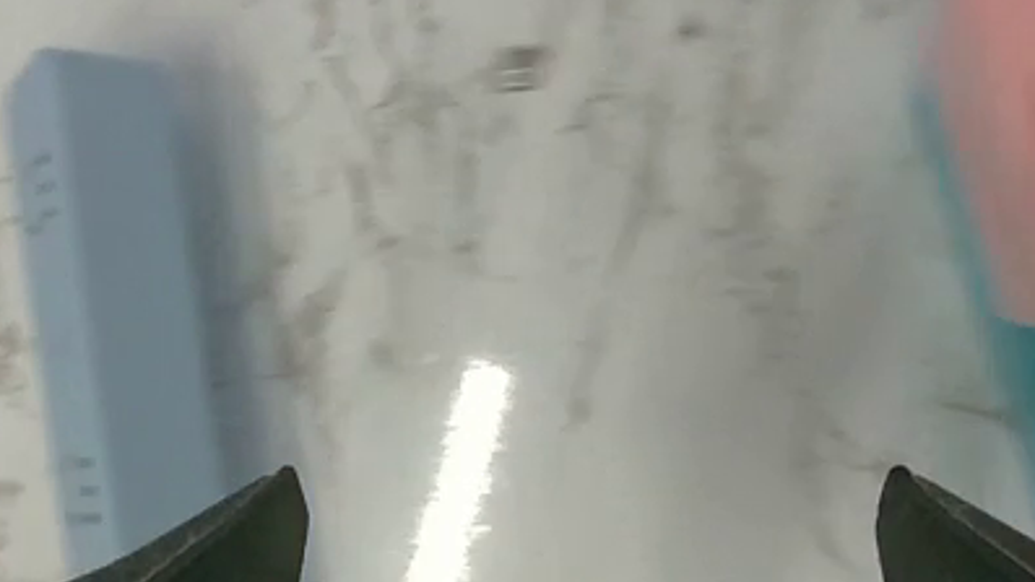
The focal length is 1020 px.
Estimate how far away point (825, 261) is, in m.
0.23
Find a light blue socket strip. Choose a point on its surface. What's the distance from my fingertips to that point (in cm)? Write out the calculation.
Where the fingertips would meet: pixel (588, 502), depth: about 14.9 cm
Light blue socket strip: pixel (94, 118), depth: about 23.6 cm
Ahead = object depth - fingertip depth = 23.6 - 14.9 = 8.7 cm
Right of the fingertips: about -11.7 cm
Down from the fingertips: about -7.8 cm
Straight-line distance = sqrt(ahead^2 + right^2 + down^2) = sqrt(8.7^2 + (-11.7)^2 + (-7.8)^2) = 16.5 cm
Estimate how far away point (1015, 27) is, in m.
0.14
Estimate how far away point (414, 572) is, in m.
0.25
